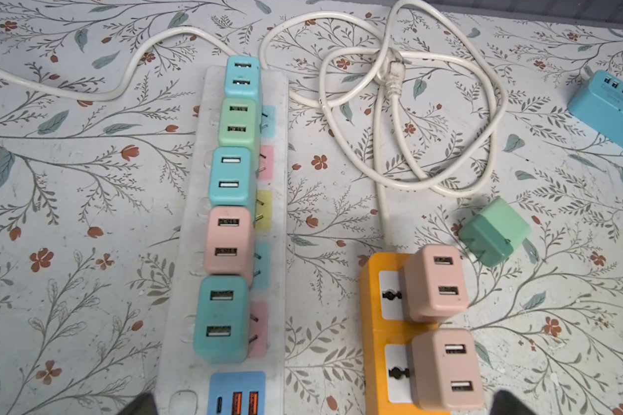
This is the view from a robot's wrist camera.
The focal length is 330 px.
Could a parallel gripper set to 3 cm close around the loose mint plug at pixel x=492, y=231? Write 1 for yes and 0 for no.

0

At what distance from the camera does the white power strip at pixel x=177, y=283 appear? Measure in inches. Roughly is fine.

9

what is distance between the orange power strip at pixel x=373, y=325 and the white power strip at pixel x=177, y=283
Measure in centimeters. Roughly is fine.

14

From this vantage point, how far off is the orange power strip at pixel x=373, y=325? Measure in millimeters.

235

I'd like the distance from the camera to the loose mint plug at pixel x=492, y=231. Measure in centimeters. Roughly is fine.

28

